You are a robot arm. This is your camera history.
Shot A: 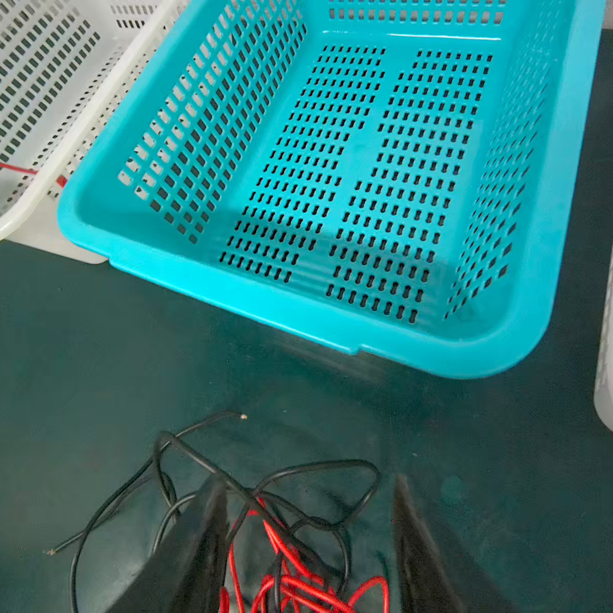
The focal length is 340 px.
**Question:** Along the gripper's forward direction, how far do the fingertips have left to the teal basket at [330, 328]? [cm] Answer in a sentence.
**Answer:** It's 5.9 cm.

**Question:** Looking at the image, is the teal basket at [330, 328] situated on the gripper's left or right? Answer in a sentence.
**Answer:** Pretty sure it's right.

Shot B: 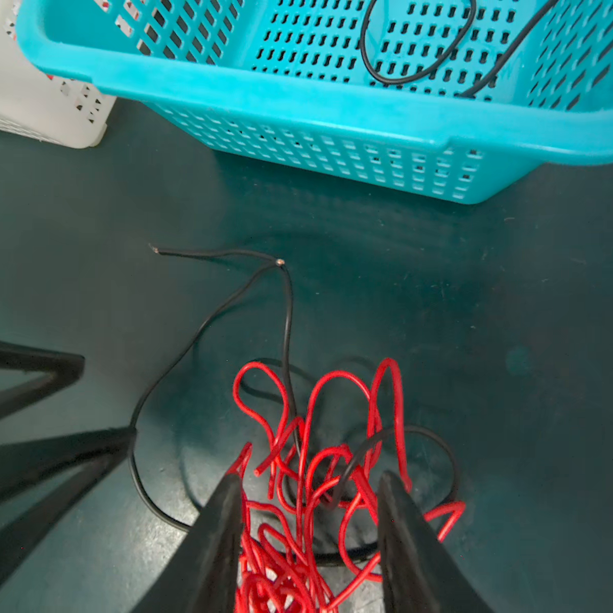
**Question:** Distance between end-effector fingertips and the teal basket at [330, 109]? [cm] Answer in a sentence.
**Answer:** The fingertips are 10.7 cm from the teal basket at [330, 109].

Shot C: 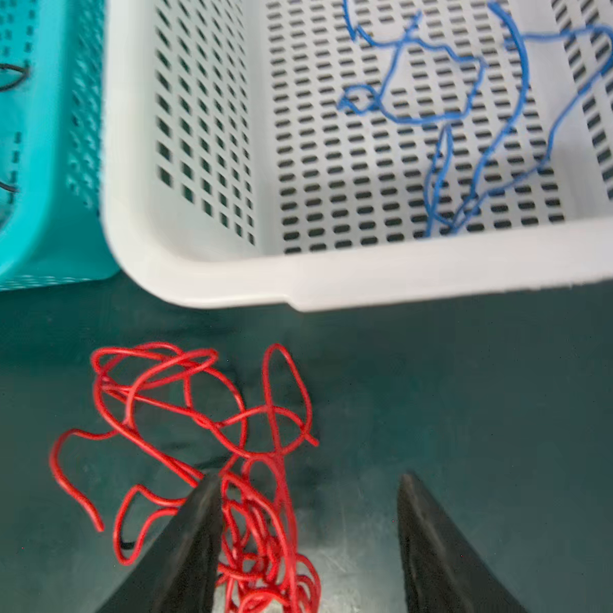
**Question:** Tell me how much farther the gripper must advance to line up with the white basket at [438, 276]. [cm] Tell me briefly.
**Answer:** Roughly 3.2 cm ahead of the tips.

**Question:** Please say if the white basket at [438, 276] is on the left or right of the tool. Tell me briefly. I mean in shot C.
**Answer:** Right, I think.

